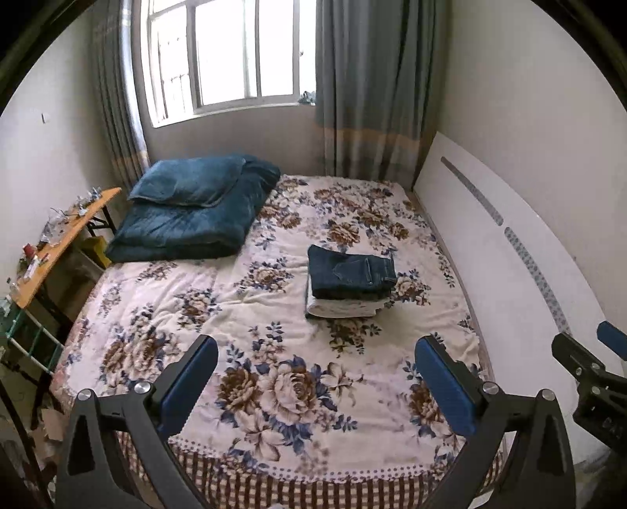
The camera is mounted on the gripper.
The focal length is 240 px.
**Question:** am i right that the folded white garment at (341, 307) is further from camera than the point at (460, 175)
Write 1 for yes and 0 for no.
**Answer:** 0

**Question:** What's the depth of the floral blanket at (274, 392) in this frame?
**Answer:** Roughly 61.9 centimetres from the viewpoint.

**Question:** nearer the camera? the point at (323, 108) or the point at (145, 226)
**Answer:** Closer: the point at (145, 226)

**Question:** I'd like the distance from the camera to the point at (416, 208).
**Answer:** It's 136.9 centimetres away.

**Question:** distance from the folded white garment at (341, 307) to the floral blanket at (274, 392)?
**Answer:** Roughly 33.7 centimetres.

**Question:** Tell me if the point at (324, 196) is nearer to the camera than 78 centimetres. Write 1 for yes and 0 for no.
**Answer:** 0

